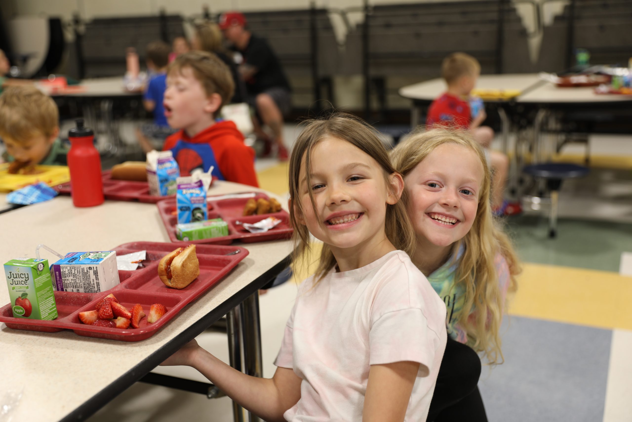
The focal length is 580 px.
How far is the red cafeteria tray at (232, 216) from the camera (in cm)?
160.2
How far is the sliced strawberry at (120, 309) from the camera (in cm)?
104.1
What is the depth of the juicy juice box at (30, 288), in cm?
103.5
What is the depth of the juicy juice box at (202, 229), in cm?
146.3
